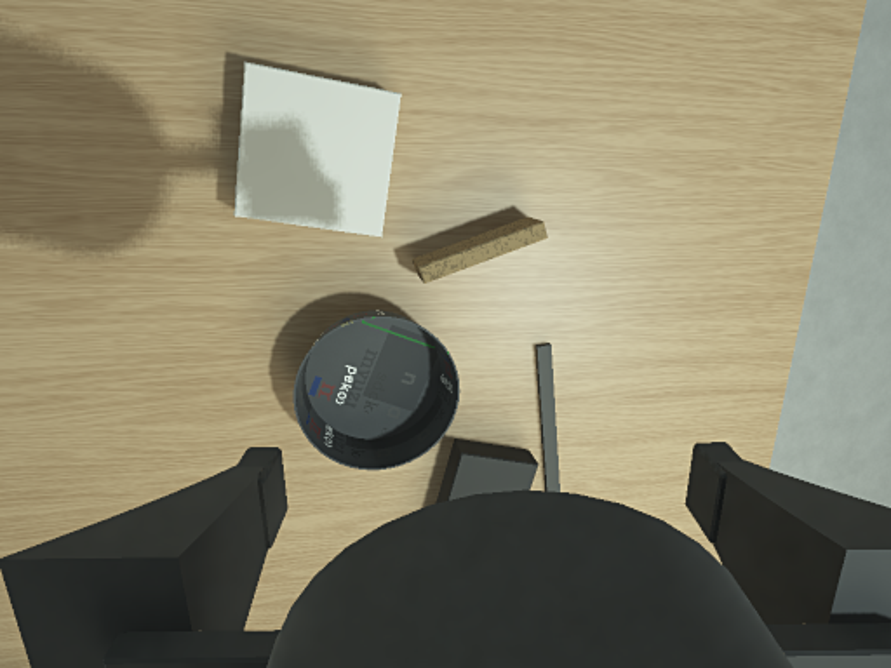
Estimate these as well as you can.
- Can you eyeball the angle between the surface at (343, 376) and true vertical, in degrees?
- 90 degrees
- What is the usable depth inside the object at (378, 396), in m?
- 0.028 metres
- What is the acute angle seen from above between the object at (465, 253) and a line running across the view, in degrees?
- 18 degrees
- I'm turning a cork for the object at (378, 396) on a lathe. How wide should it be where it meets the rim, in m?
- 0.088 metres
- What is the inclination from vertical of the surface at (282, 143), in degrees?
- 90 degrees
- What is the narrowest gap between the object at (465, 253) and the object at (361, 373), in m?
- 0.021 metres
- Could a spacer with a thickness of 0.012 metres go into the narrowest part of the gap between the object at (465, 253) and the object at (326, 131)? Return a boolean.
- true
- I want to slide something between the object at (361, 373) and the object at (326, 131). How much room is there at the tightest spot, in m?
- 0.041 metres
